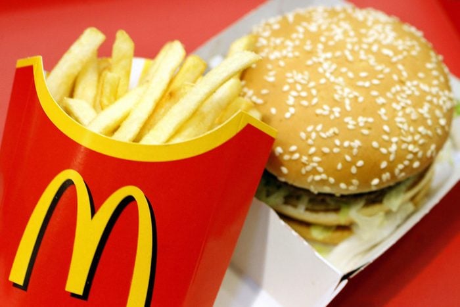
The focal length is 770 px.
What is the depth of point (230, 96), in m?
0.307
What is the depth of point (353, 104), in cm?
34.4
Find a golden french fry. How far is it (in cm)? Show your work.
Pixel: (198, 96)
Endpoints: (143, 143), (250, 51)
Size in pixels = sqrt((250 - 143)^2 + (143 - 51)^2) = 141 px
True size: about 5.3 cm
Distance = focal length * true size / size in pixels = 770 * 5.3 / 141 = 28.9 cm
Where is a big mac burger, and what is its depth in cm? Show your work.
Pixel: (347, 118)
Endpoints: (344, 8), (349, 235)
Size in pixels = sqrt((349 - 344)^2 + (235 - 8)^2) = 227 px
True size: about 10.4 cm
Distance = focal length * true size / size in pixels = 770 * 10.4 / 227 = 35.3 cm
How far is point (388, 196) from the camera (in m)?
0.365
